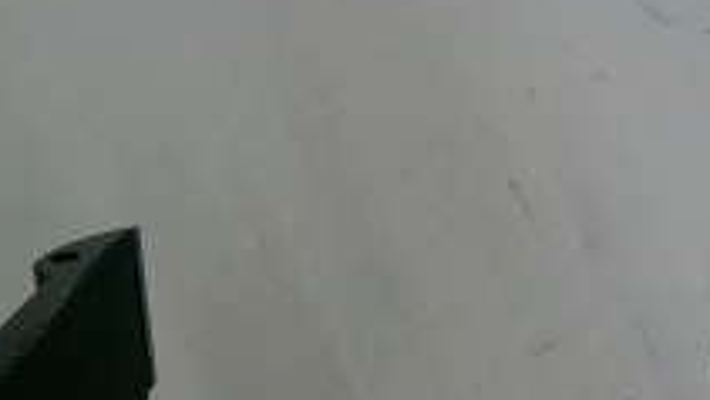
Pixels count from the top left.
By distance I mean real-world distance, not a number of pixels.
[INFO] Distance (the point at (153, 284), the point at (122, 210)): 2 centimeters
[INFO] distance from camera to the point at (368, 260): 19 centimeters
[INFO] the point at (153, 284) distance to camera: 18 centimeters
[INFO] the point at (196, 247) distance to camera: 19 centimeters
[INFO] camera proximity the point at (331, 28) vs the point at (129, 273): the point at (129, 273)
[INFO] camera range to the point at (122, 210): 18 centimeters
